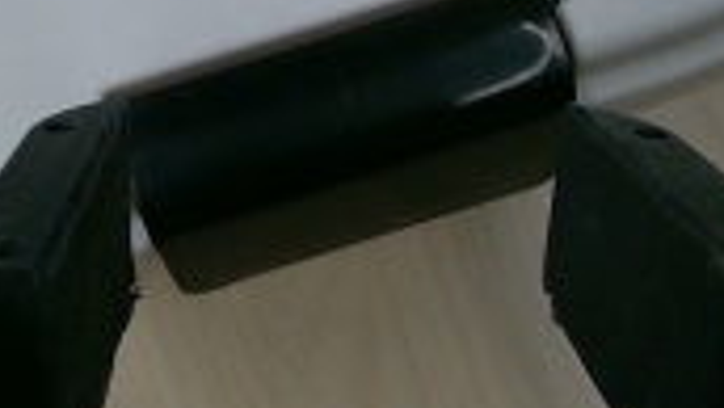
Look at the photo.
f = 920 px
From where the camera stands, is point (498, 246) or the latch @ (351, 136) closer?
Weighing point (498, 246) against the latch @ (351, 136) for camera distance, the nearer is the latch @ (351, 136).
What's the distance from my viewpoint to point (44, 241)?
From where the picture was taken, point (44, 241) is about 2.8 inches away.
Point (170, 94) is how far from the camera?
As far as I can tell, point (170, 94) is 5.2 inches from the camera.
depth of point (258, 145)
The picture puts point (258, 145) at a depth of 5.2 inches.
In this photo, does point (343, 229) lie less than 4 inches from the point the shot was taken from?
Nope.
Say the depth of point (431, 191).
Along the camera's viewing axis, point (431, 191) is 5.8 inches out.
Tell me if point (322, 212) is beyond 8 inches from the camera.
Nope.
